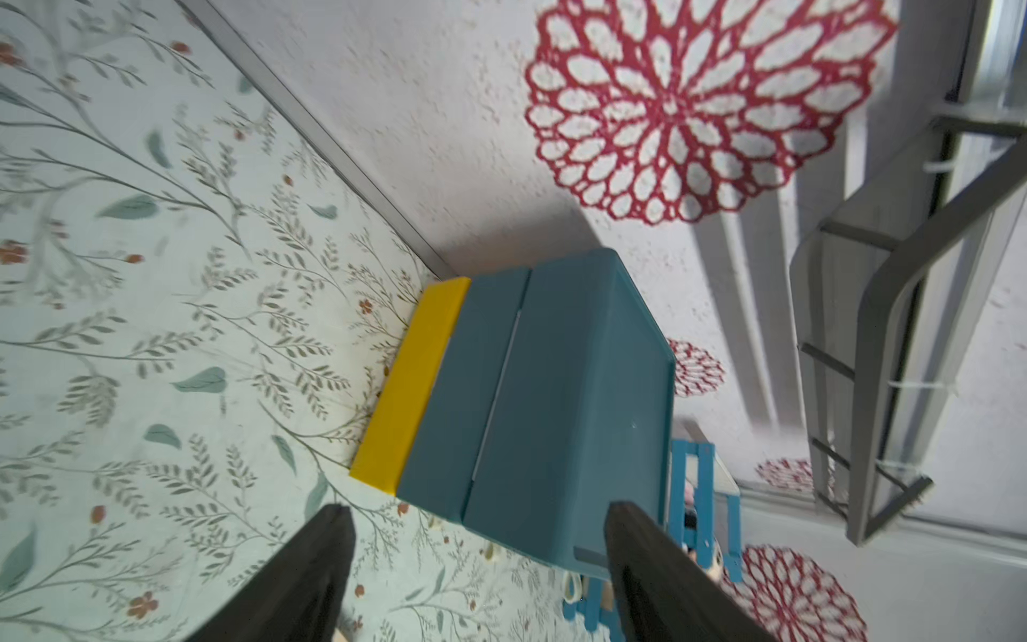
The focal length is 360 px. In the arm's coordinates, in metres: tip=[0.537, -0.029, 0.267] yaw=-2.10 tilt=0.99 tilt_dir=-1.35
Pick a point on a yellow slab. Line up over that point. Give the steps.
Yellow slab: at (390, 435)
Going straight down, the gripper lands at: (224, 424)
Gap right in the image ≈ 0.111 m
Gap up in the image ≈ -0.016 m
Image right, in the arm's axes = (cos(yaw), sin(yaw)) = (cos(-2.10), sin(-2.10)) = (-0.505, -0.863)
Image up, in the arm's axes = (-sin(yaw), cos(yaw)) = (0.863, -0.505)
Move = gap right × image right + gap up × image up = 0.111 × (-0.505, -0.863) + (-0.016) × (0.863, -0.505) = (-0.070, -0.088) m
New position = tip + move = (0.537, -0.029) + (-0.070, -0.088) = (0.467, -0.117) m
Distance to move = √((-0.070)² + (-0.088)²) = 0.112 m
Already lined up (within 0.02 m)? 0.112 ≥ 0.02, so no
